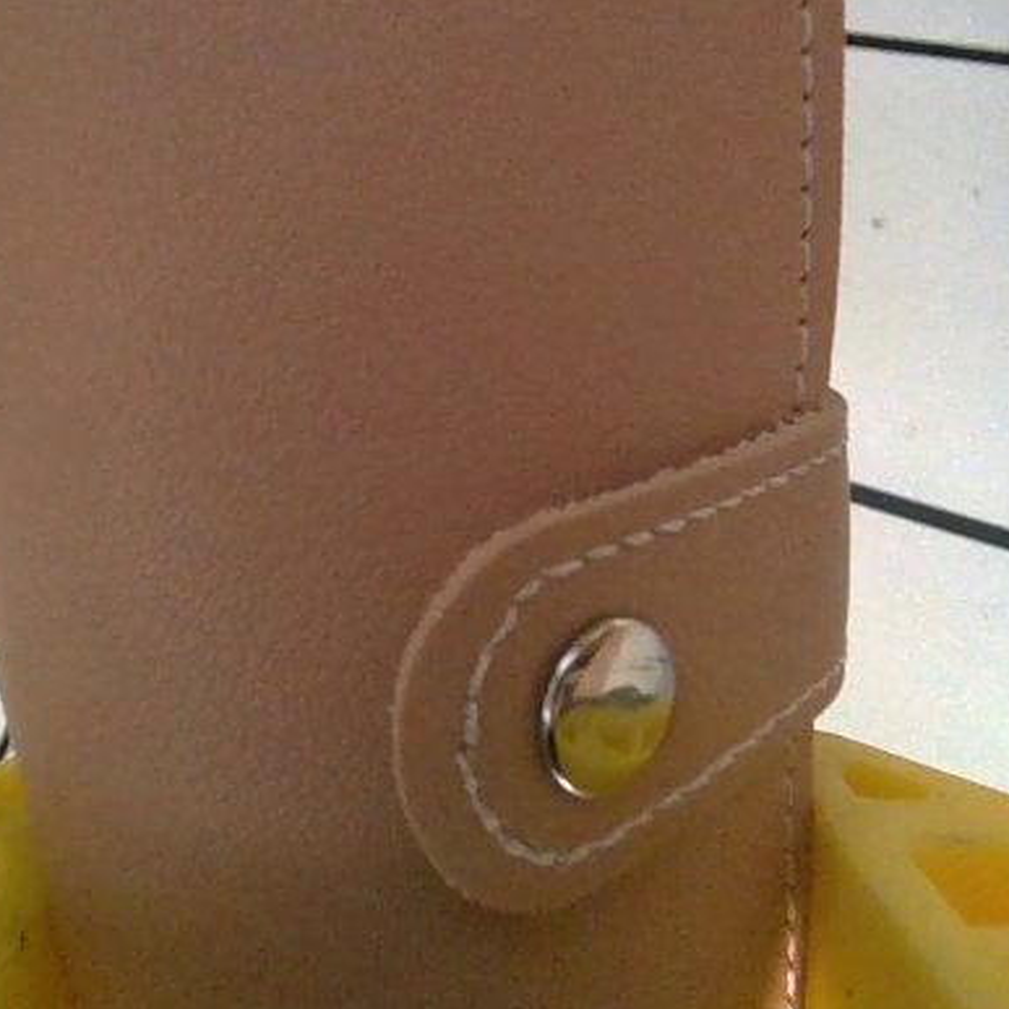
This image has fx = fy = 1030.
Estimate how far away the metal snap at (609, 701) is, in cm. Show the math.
Actual size ≈ 1.1 cm
Edges: (579, 793), (636, 622)
Size in the image = √((636 - 579)² + (793 - 622)²) = 180 px
Depth = focal length × actual size / size in the image = 1030 × 1.1 / 180 = 6.3 cm
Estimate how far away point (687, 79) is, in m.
0.061
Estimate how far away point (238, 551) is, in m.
0.057
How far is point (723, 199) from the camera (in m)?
0.064
